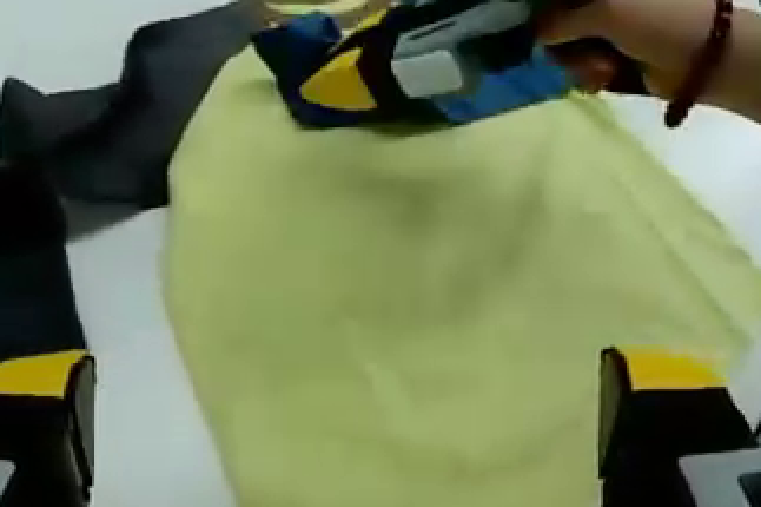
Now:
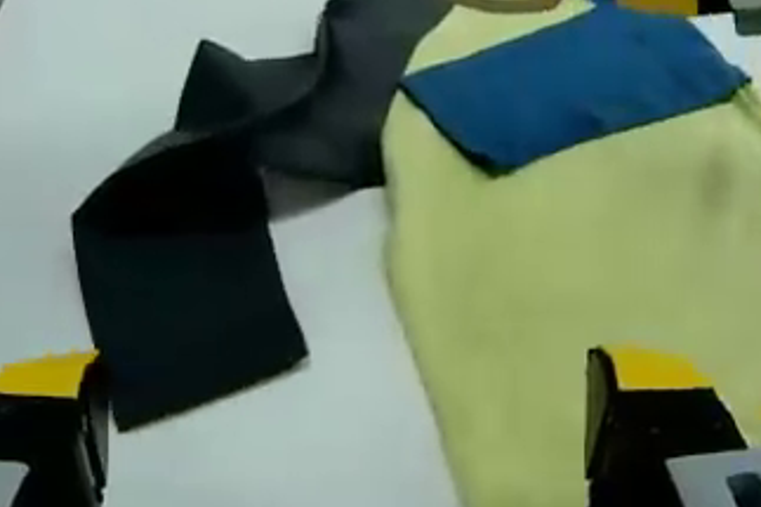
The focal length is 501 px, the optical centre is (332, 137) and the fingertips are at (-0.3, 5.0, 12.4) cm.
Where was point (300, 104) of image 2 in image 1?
[92, 133]
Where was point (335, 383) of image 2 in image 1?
[120, 393]
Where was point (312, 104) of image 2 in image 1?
[110, 131]
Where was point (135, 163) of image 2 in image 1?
out of view
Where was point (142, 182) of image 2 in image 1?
out of view
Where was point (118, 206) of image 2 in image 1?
out of view
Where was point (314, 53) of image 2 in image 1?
[120, 81]
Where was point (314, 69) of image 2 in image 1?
[110, 99]
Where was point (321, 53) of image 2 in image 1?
[124, 81]
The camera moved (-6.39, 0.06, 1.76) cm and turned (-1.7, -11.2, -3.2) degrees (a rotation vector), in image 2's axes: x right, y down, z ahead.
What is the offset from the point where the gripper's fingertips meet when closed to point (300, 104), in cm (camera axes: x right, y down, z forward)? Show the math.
Match in image 1: (92, 133)
Lens distortion: too large to triangulate
Depth by eye ≈ 24.2 cm
Right of the camera = (x − centre x) × depth ÷ focal length = (300 − 332) × 24.2 ÷ 501 = -1.5 cm
Down from the camera = (y − centre y) × depth ÷ focal length = (104 − 137) × 24.2 ÷ 501 = -1.6 cm
Offset = (right, down, depth) − fingertips = (-1.5, -1.6, 24.2) − (-0.3, 5.0, 12.4) = (-1.2, -6.6, 11.8) cm
Between the fingers? no
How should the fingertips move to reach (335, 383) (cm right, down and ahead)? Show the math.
Match in image 1: (120, 393)
Lens distortion: too large to triangulate
Depth by eye ≈ 18.5 cm
Right of the camera ≈ 0.1 cm
Down from the camera ≈ 9.9 cm
Offset = (right, down, depth) − fingertips = (0.1, 9.9, 18.5) − (-0.3, 5.0, 12.4) = (0.4, 4.9, 6.1) cm
Between the fingers? no
